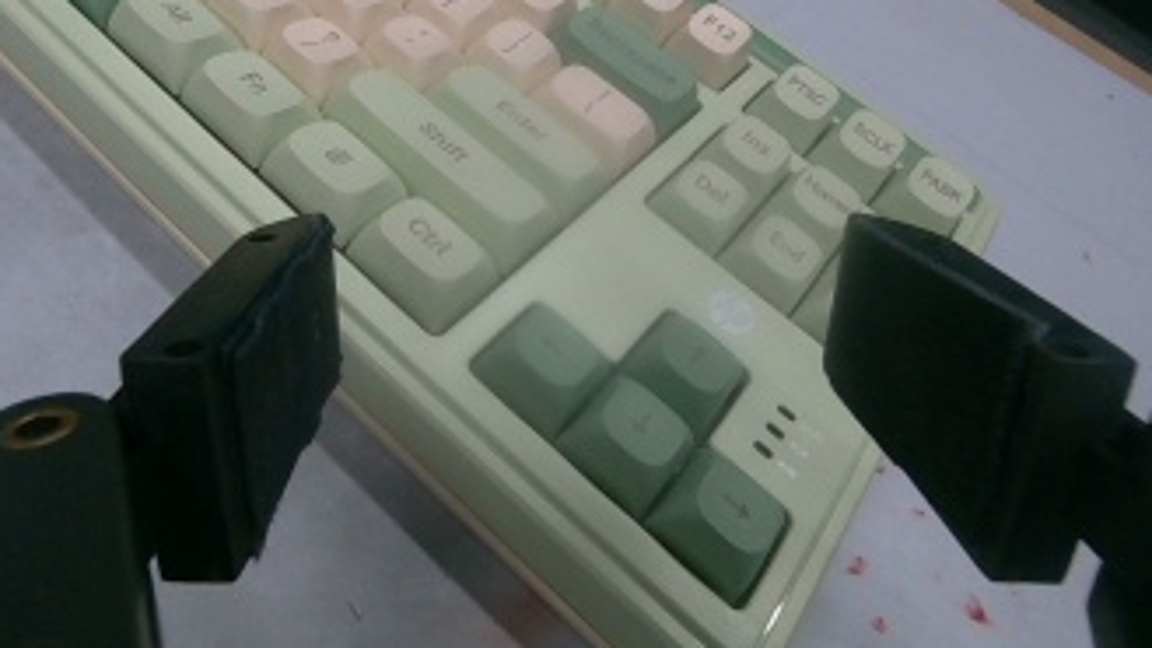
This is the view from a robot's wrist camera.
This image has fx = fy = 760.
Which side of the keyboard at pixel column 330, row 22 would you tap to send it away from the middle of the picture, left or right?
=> right
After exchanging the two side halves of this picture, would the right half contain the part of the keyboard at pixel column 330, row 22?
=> yes
